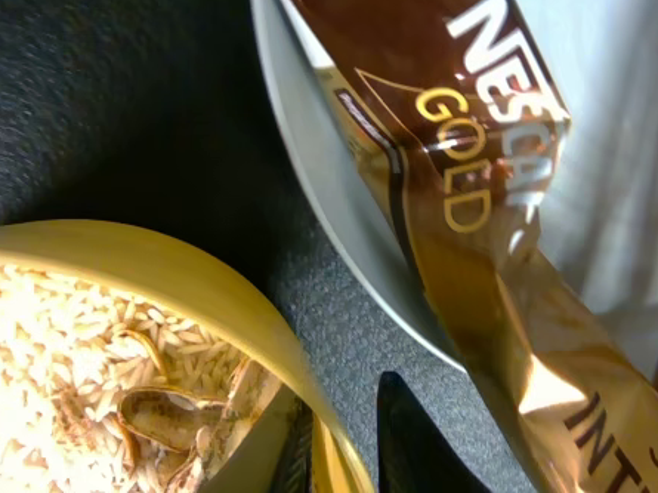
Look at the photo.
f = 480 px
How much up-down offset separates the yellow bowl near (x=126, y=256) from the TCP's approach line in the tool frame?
1 inch up.
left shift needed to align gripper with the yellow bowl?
Yes.
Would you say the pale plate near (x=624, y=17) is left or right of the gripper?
Right.
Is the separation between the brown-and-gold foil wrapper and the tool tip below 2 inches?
No.
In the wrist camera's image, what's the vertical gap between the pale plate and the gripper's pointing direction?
3 inches up.
